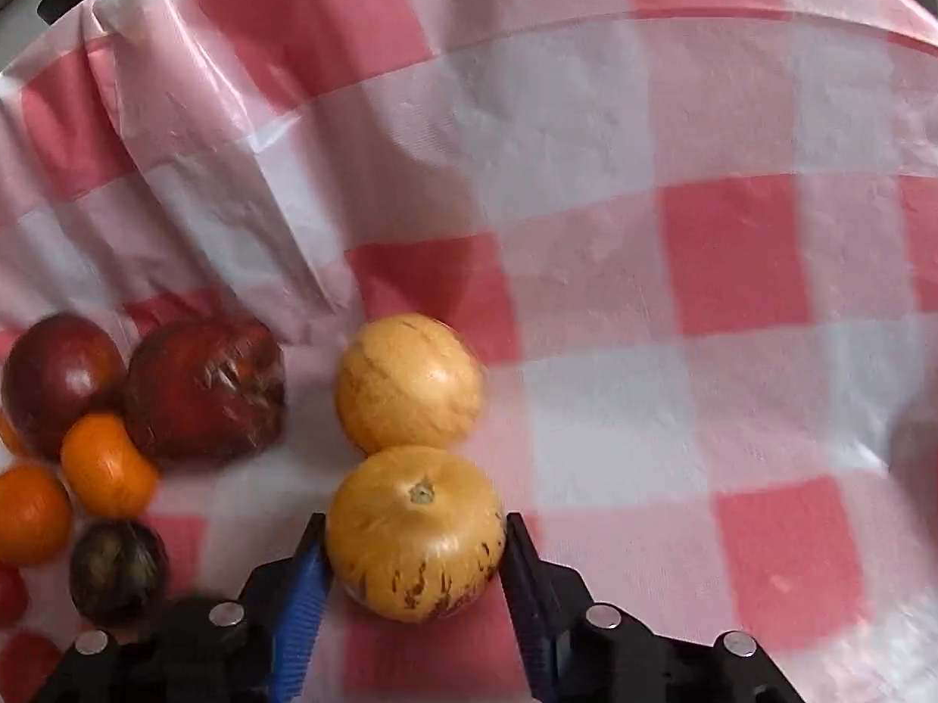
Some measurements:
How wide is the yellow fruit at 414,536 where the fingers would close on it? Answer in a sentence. Side to side, the width of the yellow fruit at 414,536 is about 4.1 centimeters.
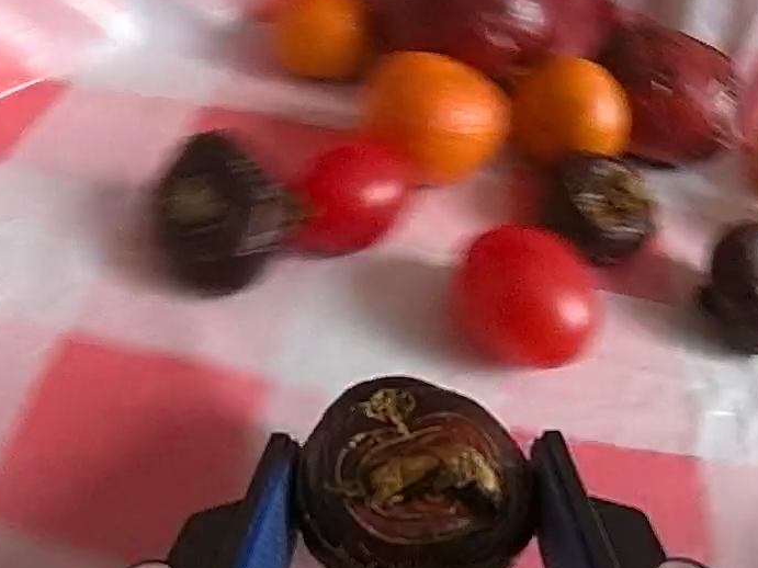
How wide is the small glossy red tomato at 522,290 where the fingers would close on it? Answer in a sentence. Side to side, the width of the small glossy red tomato at 522,290 is about 3.7 centimeters.
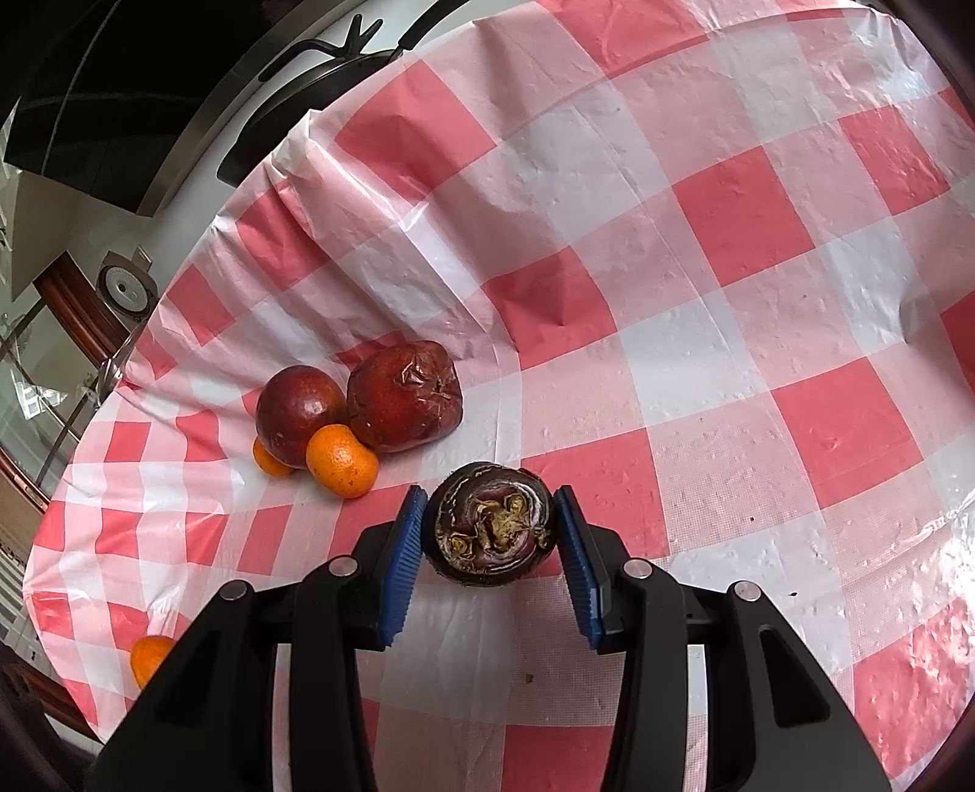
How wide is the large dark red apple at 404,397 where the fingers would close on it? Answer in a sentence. Side to side, the width of the large dark red apple at 404,397 is about 5.8 centimeters.
